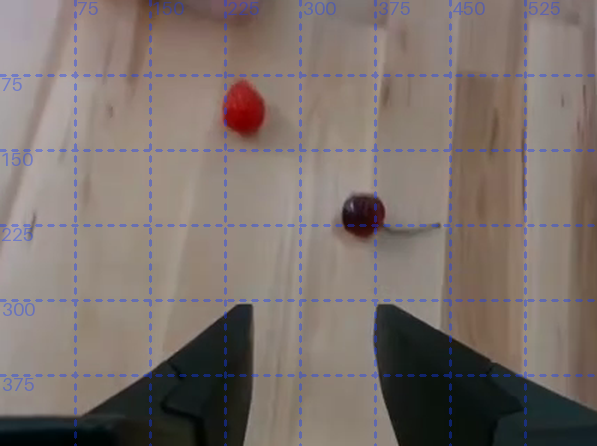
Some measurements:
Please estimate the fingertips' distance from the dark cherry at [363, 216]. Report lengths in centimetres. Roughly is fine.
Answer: about 12 centimetres
